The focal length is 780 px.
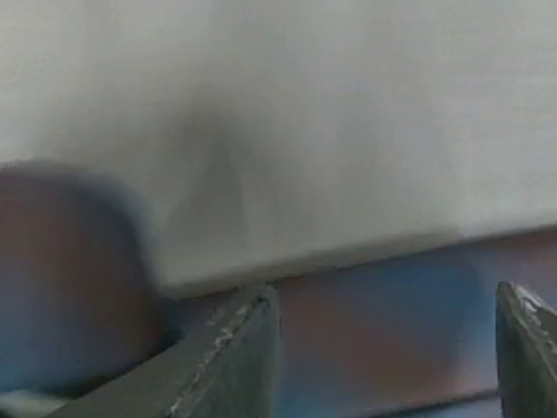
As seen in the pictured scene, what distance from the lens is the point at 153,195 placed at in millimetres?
163

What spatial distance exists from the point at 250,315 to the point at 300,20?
62 millimetres

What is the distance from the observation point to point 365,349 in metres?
0.169

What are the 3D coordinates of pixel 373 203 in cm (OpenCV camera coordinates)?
(2.0, -0.1, 16.2)

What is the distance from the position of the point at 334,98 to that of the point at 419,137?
1.9 centimetres

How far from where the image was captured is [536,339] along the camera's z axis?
108mm

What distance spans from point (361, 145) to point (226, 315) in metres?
0.051

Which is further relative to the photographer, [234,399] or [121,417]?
[234,399]

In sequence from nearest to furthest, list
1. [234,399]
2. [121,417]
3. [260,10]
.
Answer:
[121,417] < [234,399] < [260,10]

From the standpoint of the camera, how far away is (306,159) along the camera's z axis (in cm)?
16.0

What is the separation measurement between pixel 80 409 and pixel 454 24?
0.104 metres

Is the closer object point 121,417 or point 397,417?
point 121,417

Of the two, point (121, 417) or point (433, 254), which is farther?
point (433, 254)

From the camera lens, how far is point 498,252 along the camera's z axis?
0.537 feet

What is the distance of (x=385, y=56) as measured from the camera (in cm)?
15.5

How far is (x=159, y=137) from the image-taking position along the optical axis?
0.160 meters

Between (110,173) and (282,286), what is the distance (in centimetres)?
4.2

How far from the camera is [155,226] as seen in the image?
164 millimetres

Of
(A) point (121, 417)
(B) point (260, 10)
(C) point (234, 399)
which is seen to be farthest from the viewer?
(B) point (260, 10)

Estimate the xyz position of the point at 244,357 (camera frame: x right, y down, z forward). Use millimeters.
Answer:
(-5, 23, 120)

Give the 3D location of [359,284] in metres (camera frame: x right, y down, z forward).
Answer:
(0.018, 0.016, 0.166)

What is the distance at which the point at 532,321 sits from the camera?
0.383 feet
